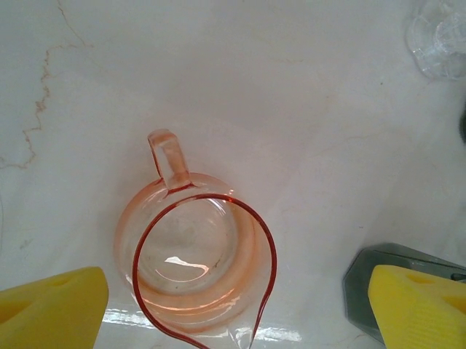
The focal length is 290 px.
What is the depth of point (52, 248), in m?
0.20
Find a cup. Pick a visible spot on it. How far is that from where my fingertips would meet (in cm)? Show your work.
Where the fingertips would meet: pixel (238, 280), depth ≈ 9.4 cm
Cup: pixel (194, 250), depth ≈ 22.8 cm
Ahead = object depth − fingertip depth = 22.8 − 9.4 = 13.4 cm
Right of the fingertips ≈ -3.2 cm
Down from the fingertips ≈ 2.6 cm
Straight-line distance = √(ahead² + right² + down²) = √(13.4² + (-3.2)² + 2.6²) = 14.0 cm
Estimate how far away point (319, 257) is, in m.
0.26
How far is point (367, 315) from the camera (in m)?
0.24
